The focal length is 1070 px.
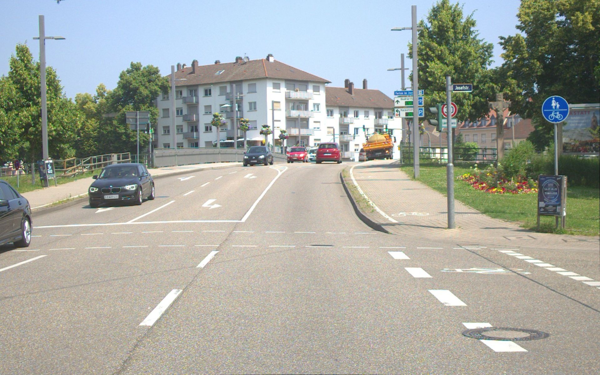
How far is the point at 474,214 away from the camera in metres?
28.3

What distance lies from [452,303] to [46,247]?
462 inches

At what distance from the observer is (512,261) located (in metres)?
18.4

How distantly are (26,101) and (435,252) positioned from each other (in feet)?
107

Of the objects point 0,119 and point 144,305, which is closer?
point 144,305

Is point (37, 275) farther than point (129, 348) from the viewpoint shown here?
Yes

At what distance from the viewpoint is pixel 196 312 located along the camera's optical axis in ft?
38.1

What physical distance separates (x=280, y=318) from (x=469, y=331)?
198 cm

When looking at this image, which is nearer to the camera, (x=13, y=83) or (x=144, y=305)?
(x=144, y=305)

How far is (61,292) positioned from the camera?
44.5ft

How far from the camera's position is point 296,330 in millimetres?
10338

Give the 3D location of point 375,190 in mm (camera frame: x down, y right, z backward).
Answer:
(256, 2995, -41384)

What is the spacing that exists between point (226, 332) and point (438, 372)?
2642 millimetres

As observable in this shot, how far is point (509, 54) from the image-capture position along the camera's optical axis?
187 feet

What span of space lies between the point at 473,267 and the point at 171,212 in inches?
662

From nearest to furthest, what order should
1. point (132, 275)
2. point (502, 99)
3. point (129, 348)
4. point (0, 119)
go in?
point (129, 348)
point (132, 275)
point (0, 119)
point (502, 99)

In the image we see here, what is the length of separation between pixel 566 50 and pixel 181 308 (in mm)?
47819

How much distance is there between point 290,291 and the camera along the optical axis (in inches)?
531

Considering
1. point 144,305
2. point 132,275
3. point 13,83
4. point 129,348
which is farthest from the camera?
point 13,83

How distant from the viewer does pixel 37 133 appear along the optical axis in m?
55.5

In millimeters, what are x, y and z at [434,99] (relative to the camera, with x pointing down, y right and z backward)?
(-4168, 6805, -53506)

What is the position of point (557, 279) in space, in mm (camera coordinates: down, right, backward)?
(1356, 3718, -15325)

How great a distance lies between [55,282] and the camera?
14743 millimetres
